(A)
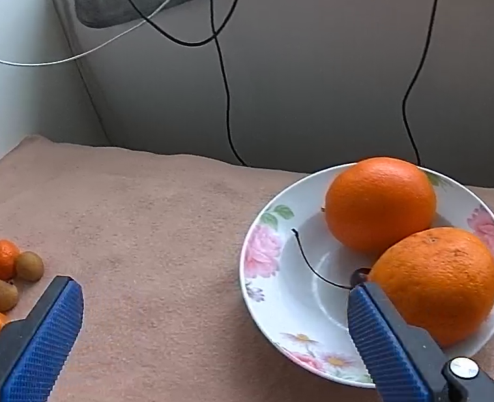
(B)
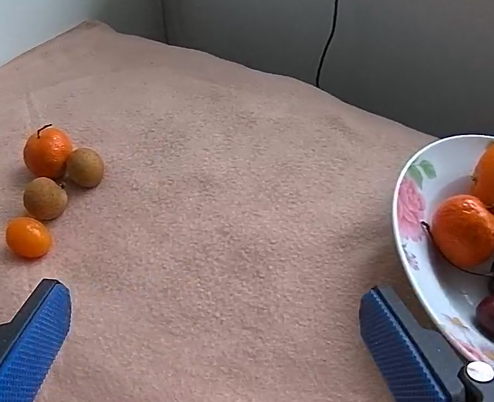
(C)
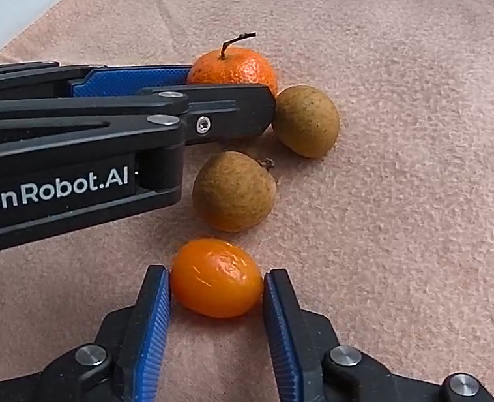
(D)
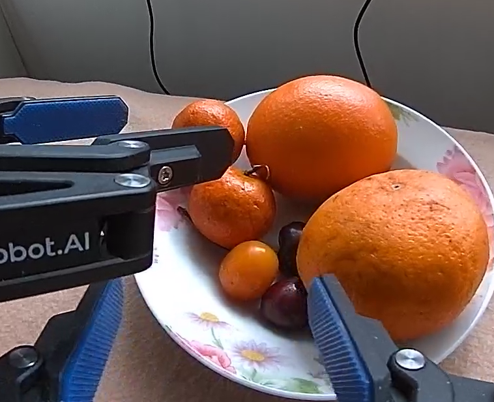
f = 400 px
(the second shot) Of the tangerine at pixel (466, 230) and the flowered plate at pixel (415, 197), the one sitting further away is the flowered plate.
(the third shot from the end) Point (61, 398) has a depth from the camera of 159 mm.
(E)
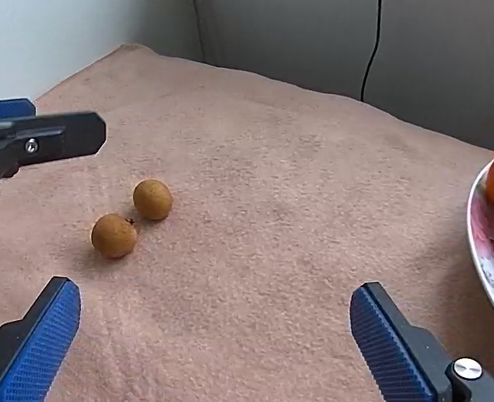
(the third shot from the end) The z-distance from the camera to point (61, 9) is 238 mm.
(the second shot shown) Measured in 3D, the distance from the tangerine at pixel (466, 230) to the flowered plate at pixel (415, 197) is 39 mm.
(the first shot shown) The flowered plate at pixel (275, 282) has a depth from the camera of 252 mm.
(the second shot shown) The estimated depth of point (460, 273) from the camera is 200 mm.
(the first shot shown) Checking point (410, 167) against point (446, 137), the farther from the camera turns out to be point (446, 137).
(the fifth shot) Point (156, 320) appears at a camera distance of 209 mm.
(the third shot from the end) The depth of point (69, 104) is 85 mm.
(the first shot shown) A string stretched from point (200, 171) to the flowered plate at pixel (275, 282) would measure 165 mm.
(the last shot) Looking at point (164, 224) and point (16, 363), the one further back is point (164, 224).
